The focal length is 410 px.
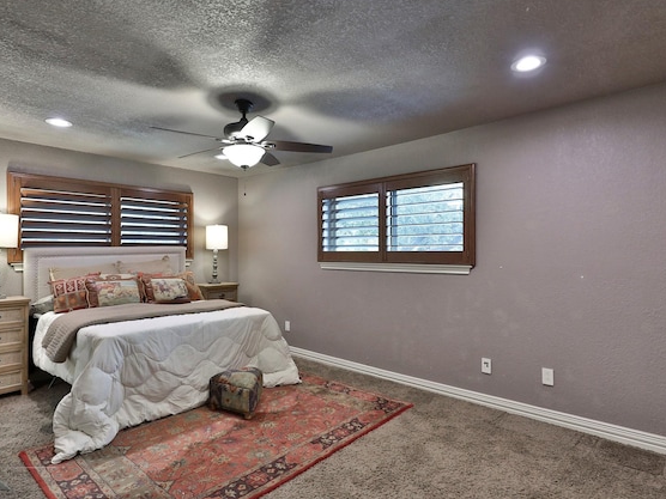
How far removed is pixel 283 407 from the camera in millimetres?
3278

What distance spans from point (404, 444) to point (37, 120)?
3825mm

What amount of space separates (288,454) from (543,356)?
2008mm

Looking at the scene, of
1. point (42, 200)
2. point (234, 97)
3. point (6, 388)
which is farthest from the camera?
point (42, 200)

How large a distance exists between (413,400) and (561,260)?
1.65 meters

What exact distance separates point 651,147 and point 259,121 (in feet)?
8.37

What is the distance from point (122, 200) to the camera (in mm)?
4801

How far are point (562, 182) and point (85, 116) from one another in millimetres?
3746

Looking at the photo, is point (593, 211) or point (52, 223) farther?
point (52, 223)

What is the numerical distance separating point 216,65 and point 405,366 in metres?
3.06

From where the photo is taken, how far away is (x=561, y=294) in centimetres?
300

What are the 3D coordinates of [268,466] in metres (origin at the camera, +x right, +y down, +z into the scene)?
(-0.38, 1.28, 2.41)

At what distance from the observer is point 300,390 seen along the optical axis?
3.67 meters

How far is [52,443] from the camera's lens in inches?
106

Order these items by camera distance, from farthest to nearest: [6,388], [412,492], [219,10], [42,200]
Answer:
1. [42,200]
2. [6,388]
3. [412,492]
4. [219,10]

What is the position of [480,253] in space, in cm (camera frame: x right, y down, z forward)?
(125, 3, 344)

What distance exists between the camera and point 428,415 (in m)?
3.17

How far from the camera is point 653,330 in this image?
2624 millimetres

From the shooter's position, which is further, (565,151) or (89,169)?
(89,169)

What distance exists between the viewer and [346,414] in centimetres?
316

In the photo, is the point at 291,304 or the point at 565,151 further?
the point at 291,304

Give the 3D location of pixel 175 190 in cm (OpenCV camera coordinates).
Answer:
(-203, -76, 526)

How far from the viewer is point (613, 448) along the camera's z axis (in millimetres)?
2646
